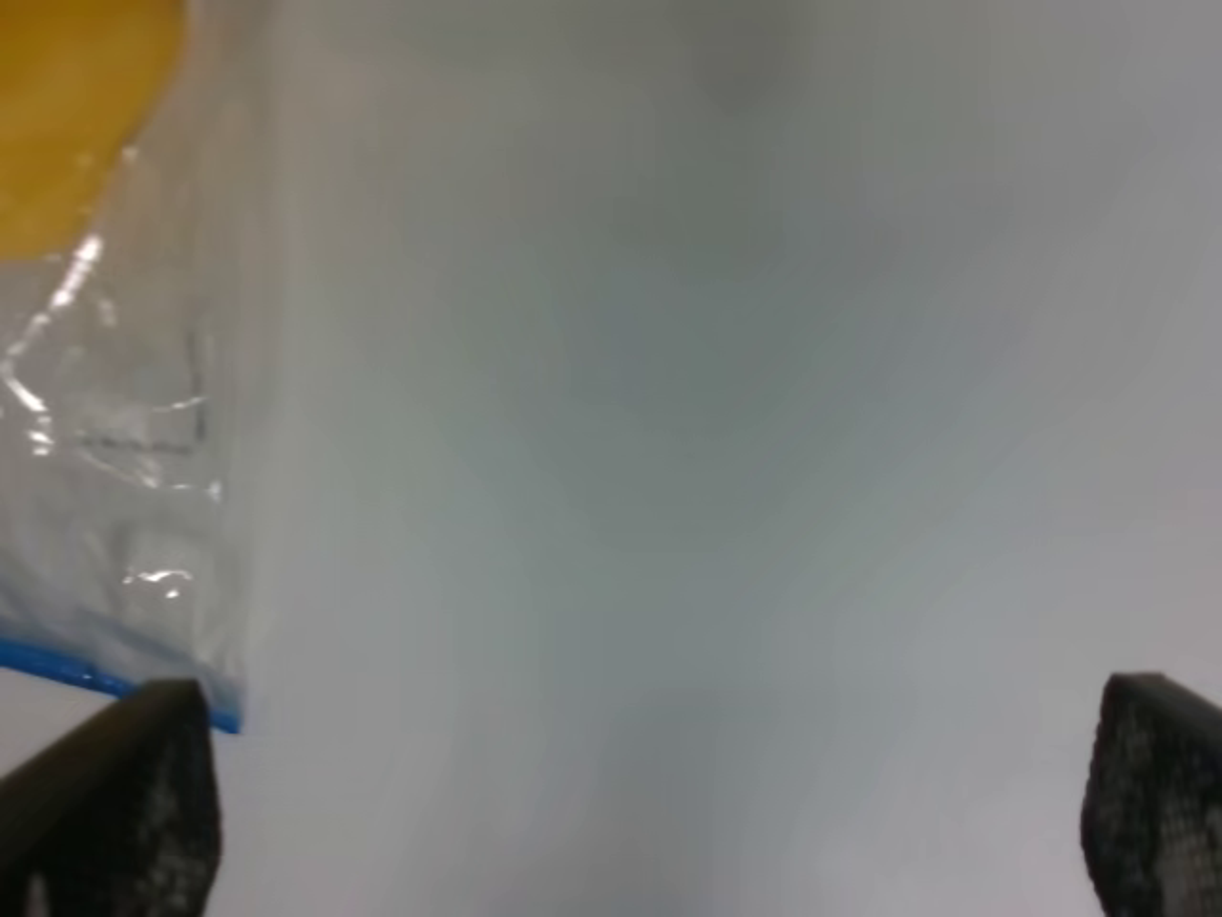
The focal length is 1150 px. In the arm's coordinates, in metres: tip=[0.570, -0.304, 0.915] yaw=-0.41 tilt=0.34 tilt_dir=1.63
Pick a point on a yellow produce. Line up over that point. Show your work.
Yellow produce: pixel (67, 106)
Spot straight below the gripper: (737, 517)
Gap right in the image ≈ -0.191 m
Gap up in the image ≈ 0.115 m
Image right, in the arm's axes = (cos(yaw), sin(yaw)) = (cos(-0.41), sin(-0.41)) = (0.917, -0.399)
Image up, in the arm's axes = (-sin(yaw), cos(yaw)) = (0.399, 0.917)
Move = gap right · image right + gap up · image up = -0.191 · (0.917, -0.399) + 0.115 · (0.399, 0.917) = (-0.129, 0.182) m
Target = tip + move = (0.570, -0.304) + (-0.129, 0.182) = (0.441, -0.122) m
Length of the move = √((-0.129)² + 0.182²) = 0.223 m
Lined up to begin with (within 0.02 m)? 0.223 ≥ 0.02, so no
